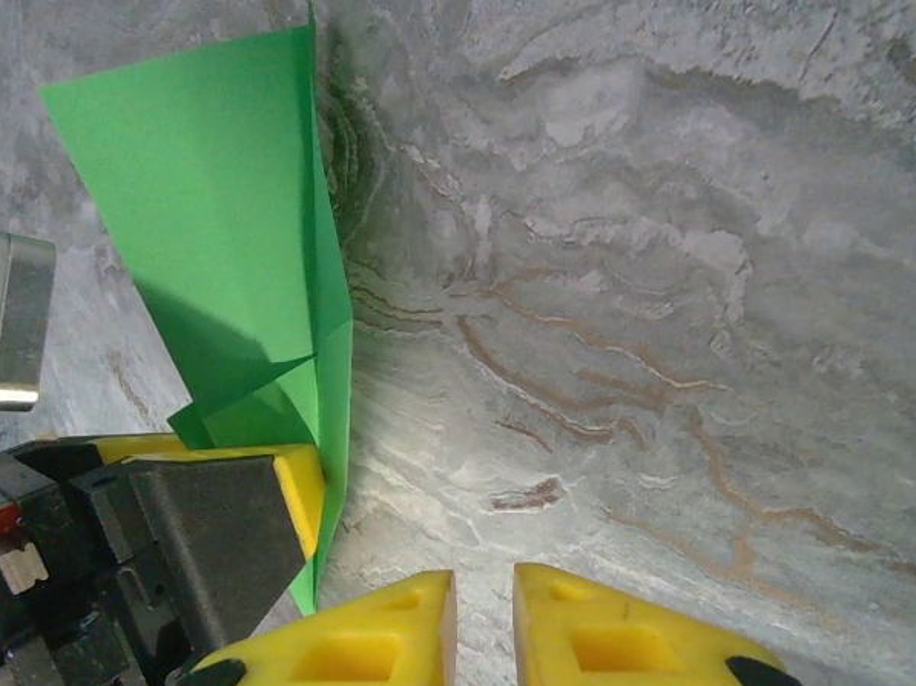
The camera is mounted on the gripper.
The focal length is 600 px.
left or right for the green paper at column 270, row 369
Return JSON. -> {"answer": "left"}
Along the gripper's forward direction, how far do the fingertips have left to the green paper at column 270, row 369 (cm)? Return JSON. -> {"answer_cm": 10.7}
